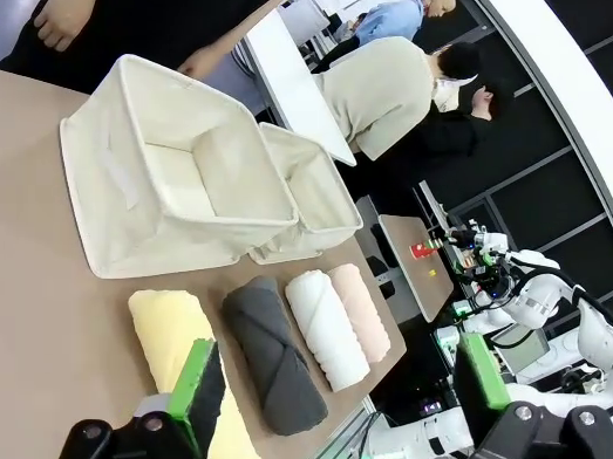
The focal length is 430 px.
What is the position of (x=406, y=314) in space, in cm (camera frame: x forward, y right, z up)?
(222.7, 53.5, -46.1)

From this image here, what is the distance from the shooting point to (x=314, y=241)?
74.5 cm

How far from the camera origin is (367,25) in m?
1.994

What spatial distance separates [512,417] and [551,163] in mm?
4536

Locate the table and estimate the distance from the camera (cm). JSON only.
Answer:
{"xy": [29, 329], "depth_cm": 32.4}

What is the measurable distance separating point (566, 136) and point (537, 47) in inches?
37.25

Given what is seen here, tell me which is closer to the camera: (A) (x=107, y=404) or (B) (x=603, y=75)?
(A) (x=107, y=404)

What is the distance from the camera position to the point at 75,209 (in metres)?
0.431

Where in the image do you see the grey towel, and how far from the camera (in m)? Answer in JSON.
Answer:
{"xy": [273, 351], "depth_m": 0.527}

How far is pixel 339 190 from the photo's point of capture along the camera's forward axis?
930mm

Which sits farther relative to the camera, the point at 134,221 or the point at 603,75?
the point at 603,75

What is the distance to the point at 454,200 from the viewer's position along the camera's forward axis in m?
4.384

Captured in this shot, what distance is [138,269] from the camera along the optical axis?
0.464 meters

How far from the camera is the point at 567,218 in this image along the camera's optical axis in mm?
3825

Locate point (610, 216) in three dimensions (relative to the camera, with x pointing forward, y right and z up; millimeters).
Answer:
(3512, 3035, 136)

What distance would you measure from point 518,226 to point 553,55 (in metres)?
1.822

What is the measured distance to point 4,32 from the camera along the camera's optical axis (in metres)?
1.290

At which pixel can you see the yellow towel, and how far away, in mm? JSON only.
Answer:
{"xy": [171, 329], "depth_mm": 407}

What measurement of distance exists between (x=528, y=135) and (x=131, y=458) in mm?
4593

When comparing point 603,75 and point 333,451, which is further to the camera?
point 603,75
